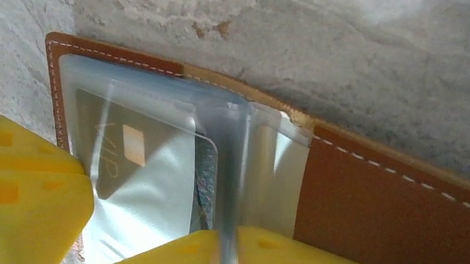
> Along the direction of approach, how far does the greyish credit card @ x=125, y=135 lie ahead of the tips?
Looks like 2.1 centimetres.
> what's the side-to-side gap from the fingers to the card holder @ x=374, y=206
Best guess: 2.9 centimetres to the right.
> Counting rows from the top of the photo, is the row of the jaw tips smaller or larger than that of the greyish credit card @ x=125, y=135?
The row number is larger for the jaw tips.
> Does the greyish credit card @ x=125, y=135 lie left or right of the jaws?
Left for the greyish credit card @ x=125, y=135.
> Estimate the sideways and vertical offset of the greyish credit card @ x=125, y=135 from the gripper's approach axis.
Shift 2.9 centimetres to the left and 2.1 centimetres up.
